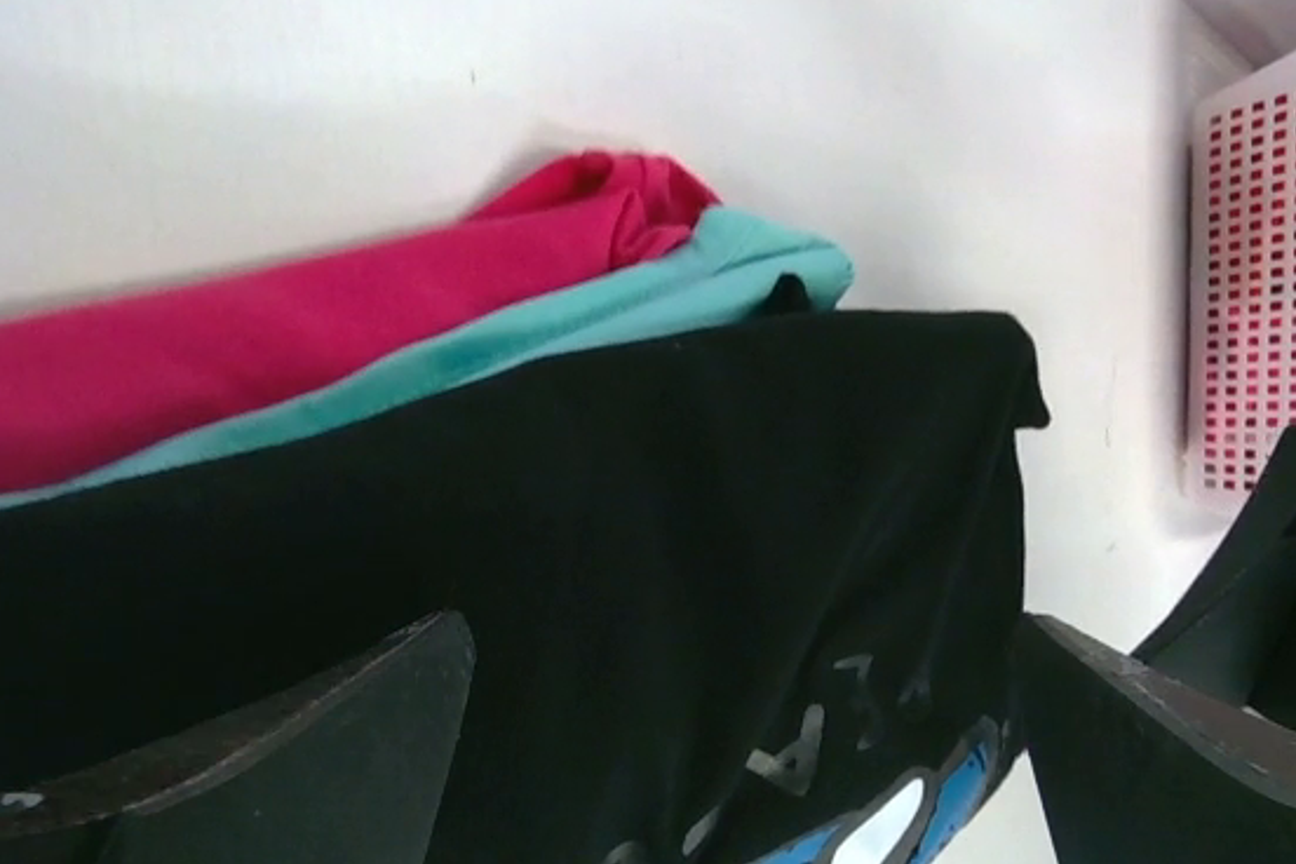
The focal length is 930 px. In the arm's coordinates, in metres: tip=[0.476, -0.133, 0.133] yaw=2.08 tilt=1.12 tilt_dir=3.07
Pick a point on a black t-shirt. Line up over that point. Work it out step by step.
Black t-shirt: at (729, 552)
Where the gripper would land: (558, 617)
Offset right in the image: about 0.040 m
Offset up in the image: about 0.011 m
Image right, in the arm's axes = (cos(yaw), sin(yaw)) = (cos(2.08), sin(2.08)) = (-0.487, 0.873)
Image up, in the arm's axes = (-sin(yaw), cos(yaw)) = (-0.873, -0.487)
Move = offset right * image right + offset up * image up = 0.040 * (-0.487, 0.873) + 0.011 * (-0.873, -0.487) = (-0.029, 0.030) m
New position = tip + move = (0.476, -0.133) + (-0.029, 0.030) = (0.447, -0.103) m
Distance to move = sqrt((-0.029)^2 + 0.030^2) = 0.042 m
Lined up before the move (within 0.02 m)? 0.042 >= 0.02, so no
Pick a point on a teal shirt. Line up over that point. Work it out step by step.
Teal shirt: at (724, 271)
Where the gripper would land: (558, 617)
Offset right in the image: about 0.076 m
Offset up in the image: about 0.085 m
Image right, in the arm's axes = (cos(yaw), sin(yaw)) = (cos(2.08), sin(2.08)) = (-0.487, 0.873)
Image up, in the arm's axes = (-sin(yaw), cos(yaw)) = (-0.873, -0.487)
Move = offset right * image right + offset up * image up = 0.076 * (-0.487, 0.873) + 0.085 * (-0.873, -0.487) = (-0.111, 0.025) m
New position = tip + move = (0.476, -0.133) + (-0.111, 0.025) = (0.365, -0.108) m
Distance to move = sqrt((-0.111)^2 + 0.025^2) = 0.114 m
Lined up before the move (within 0.02 m)? 0.114 >= 0.02, so no
